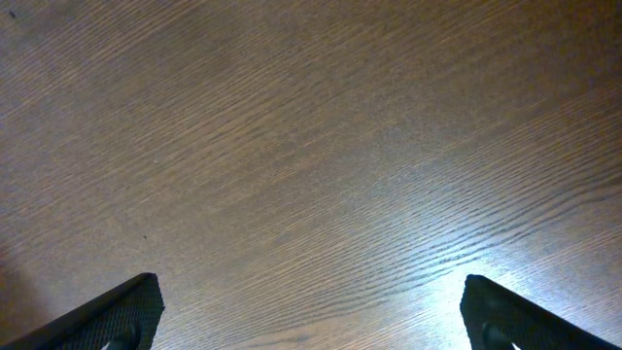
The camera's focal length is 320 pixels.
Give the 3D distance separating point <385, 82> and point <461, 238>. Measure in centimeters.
My estimate is 13.6 cm.
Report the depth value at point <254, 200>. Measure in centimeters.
Approximately 24.7 cm.
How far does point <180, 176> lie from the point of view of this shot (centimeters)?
Roughly 24.4 cm.
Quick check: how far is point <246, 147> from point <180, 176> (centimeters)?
Close to 5.7 cm.
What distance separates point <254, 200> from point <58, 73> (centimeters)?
It comes to 17.2 cm.
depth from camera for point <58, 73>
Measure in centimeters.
Approximately 23.1 cm.
